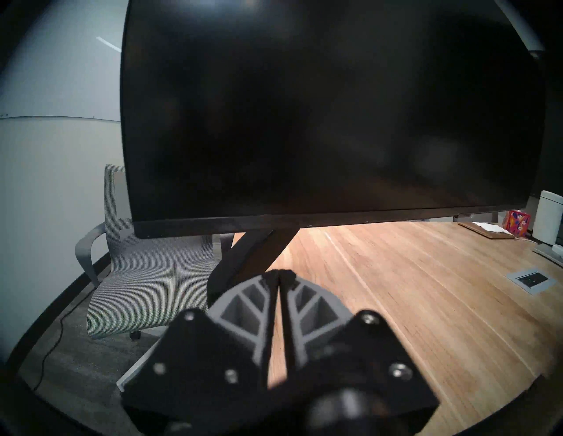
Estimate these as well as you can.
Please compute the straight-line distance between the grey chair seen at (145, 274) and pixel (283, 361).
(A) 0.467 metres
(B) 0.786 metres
(B) 0.786 metres

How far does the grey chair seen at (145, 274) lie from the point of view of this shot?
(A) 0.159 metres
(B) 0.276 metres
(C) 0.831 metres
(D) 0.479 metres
(C) 0.831 metres

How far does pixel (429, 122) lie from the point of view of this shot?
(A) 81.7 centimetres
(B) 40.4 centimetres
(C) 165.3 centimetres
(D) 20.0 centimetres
(D) 20.0 centimetres

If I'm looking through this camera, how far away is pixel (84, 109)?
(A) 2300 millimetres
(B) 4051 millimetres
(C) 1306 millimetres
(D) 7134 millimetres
(C) 1306 millimetres

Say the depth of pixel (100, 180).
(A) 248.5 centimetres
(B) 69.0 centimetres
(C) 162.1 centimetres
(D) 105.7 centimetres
(C) 162.1 centimetres

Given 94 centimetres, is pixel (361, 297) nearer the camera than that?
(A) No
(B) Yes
(B) Yes

